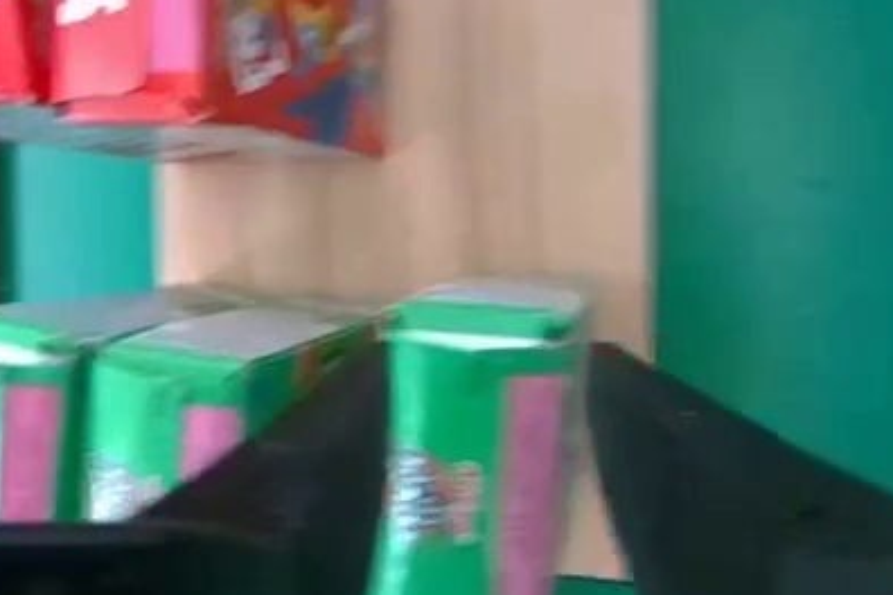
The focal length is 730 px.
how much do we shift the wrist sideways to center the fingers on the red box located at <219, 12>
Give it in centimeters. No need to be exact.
left: 6cm

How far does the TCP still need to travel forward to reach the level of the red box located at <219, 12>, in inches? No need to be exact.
3in

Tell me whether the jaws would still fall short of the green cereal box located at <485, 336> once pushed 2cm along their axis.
yes

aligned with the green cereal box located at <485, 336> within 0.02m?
yes

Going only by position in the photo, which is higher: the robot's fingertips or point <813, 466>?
the robot's fingertips

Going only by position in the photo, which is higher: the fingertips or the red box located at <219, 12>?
the red box located at <219, 12>

